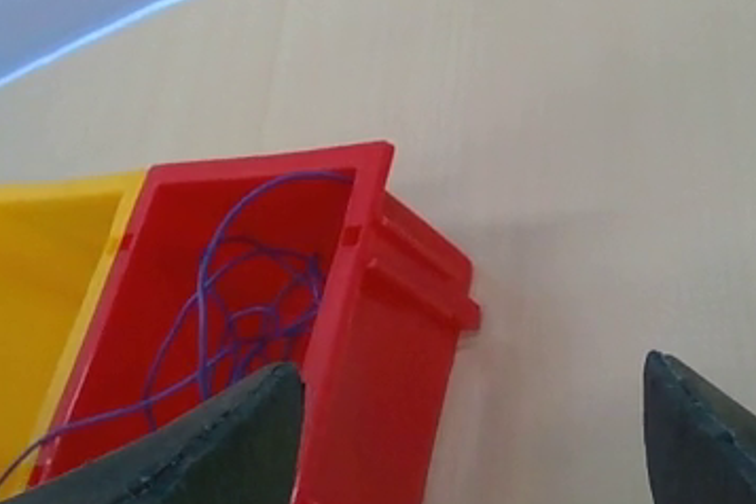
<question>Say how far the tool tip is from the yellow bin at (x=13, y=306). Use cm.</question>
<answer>32.9 centimetres</answer>
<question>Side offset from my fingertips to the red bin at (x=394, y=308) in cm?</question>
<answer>2.9 centimetres left</answer>
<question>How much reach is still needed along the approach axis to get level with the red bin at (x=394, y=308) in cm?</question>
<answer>9.0 centimetres</answer>
